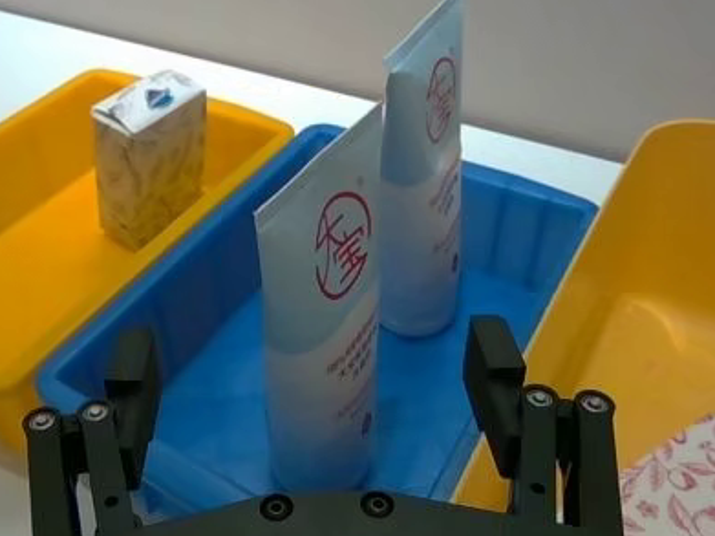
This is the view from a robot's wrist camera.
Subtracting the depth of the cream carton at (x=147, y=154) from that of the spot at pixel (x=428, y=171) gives -3 inches.
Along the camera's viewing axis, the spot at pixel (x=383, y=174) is 12 inches out.
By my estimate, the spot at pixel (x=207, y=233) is 14 inches from the camera.
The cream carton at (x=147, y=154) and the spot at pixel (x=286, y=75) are 10 inches apart.
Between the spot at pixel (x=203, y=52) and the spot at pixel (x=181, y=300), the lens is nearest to the spot at pixel (x=181, y=300).
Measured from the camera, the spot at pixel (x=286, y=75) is 25 inches away.
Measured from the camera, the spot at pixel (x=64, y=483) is 5 inches away.
